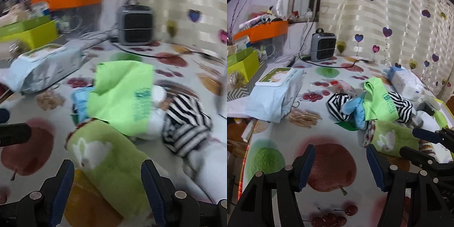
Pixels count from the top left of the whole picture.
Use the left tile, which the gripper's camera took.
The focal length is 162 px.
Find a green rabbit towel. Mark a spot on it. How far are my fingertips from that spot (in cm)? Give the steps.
Where the fingertips would meet: at (107, 167), depth: about 12.9 cm
Green rabbit towel: at (110, 170), depth: about 14.2 cm
Ahead = object depth - fingertip depth = 14.2 - 12.9 = 1.3 cm
Right of the fingertips: about 0.3 cm
Down from the fingertips: about 0.7 cm
Total distance = sqrt(ahead^2 + right^2 + down^2) = sqrt(1.3^2 + 0.3^2 + 0.7^2) = 1.5 cm
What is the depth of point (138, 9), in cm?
37.0
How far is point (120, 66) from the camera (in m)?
0.192
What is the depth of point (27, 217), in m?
0.057
